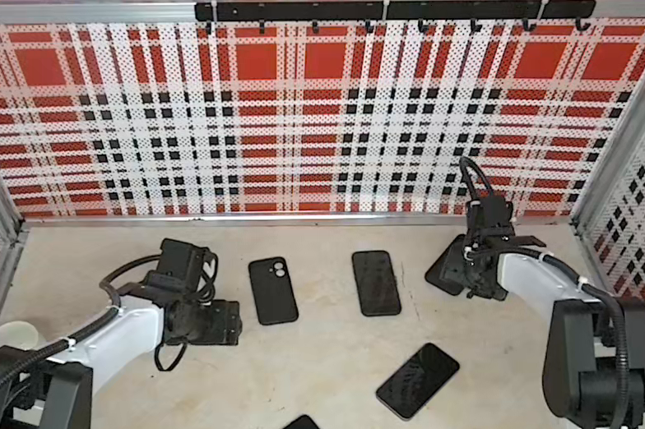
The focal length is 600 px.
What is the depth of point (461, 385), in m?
0.998
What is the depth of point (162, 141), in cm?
114.3
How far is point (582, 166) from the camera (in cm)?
117.9
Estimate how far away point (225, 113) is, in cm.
109.6
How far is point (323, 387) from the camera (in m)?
0.991
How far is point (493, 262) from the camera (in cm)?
82.2
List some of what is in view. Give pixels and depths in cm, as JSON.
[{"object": "black phone case", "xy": [276, 300], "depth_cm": 110.0}]
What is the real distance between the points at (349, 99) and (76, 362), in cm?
73.5
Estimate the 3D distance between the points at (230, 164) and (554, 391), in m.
0.755
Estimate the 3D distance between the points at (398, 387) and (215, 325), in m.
0.325
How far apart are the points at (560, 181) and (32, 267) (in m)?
1.057
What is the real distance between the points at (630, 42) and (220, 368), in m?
0.858
